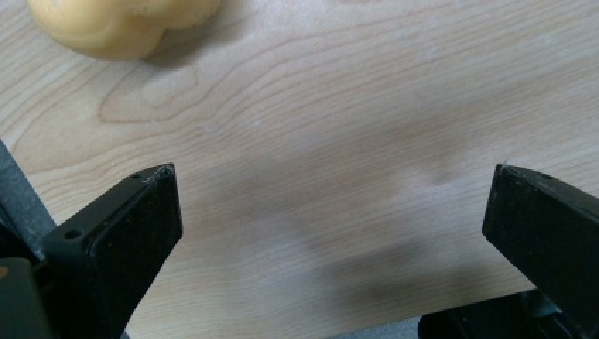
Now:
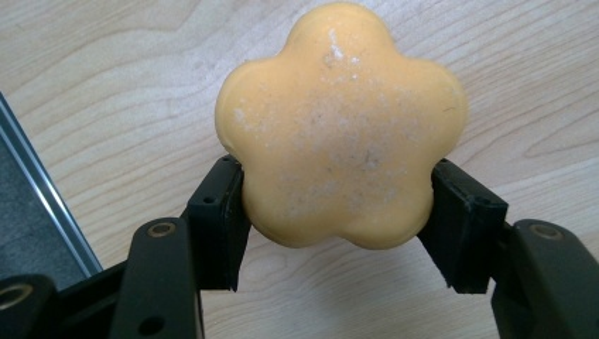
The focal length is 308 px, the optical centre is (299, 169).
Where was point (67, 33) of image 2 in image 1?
out of view
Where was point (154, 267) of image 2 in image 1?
on the gripper
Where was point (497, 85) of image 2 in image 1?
out of view
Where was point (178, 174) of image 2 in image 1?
out of view
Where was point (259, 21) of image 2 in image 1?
out of view
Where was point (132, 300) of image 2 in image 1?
on the gripper
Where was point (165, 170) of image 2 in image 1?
out of view
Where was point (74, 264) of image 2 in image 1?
hidden
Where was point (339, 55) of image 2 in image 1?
out of view
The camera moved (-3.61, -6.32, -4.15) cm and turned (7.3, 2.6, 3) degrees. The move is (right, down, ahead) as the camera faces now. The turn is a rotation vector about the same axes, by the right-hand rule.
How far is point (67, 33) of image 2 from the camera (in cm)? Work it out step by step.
In image 1: out of view, so can't triangulate
Depth by eye ≈ 14.1 cm
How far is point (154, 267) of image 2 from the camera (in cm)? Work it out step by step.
In image 1: it moves with the camera, so can't triangulate
Depth by eye ≈ 5.8 cm
